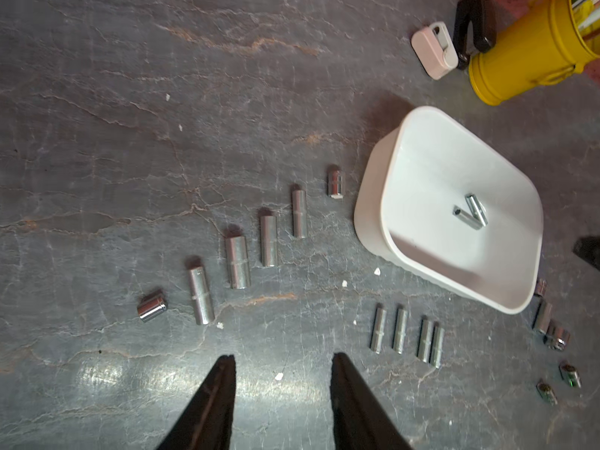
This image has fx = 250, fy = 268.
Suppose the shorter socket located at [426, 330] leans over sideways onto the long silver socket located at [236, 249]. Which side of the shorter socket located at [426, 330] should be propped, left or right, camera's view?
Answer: left
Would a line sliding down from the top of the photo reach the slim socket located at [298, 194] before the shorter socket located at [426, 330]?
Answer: yes
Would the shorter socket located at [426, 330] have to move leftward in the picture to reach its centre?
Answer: yes
